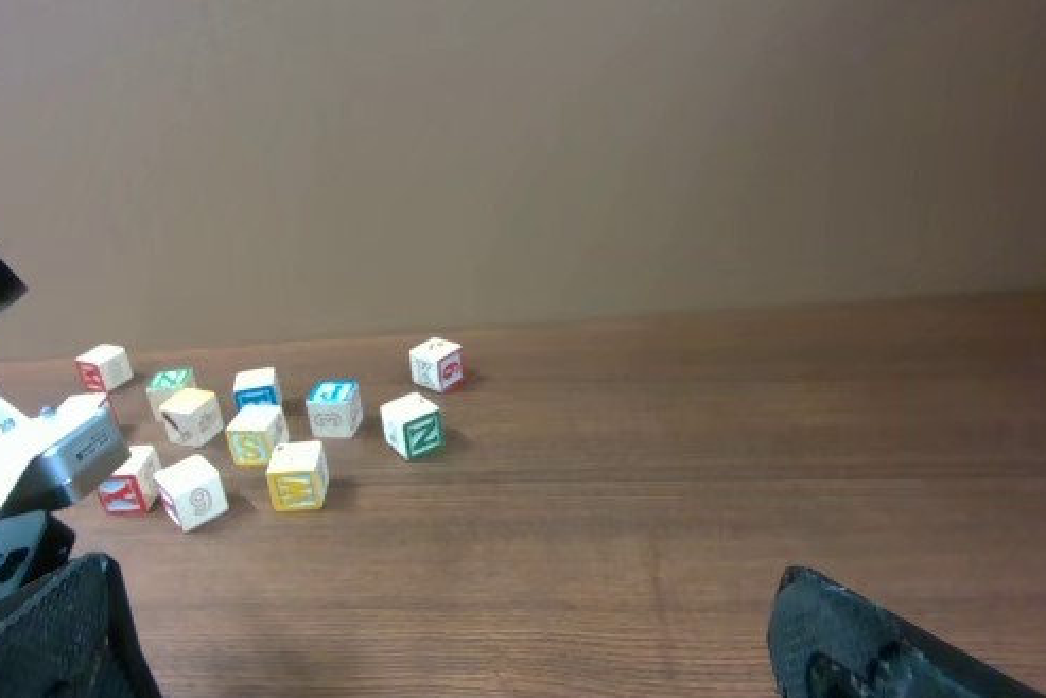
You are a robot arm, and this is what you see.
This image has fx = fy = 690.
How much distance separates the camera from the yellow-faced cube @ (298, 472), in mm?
It's roughly 408 mm from the lens.

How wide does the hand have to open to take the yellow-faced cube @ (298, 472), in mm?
Just about 35 mm.

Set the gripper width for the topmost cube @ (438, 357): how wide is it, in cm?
Looks like 4.1 cm.

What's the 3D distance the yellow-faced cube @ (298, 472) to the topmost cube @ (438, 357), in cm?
I'd say 15.8 cm.

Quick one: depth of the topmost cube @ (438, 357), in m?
0.525 m, roughly.

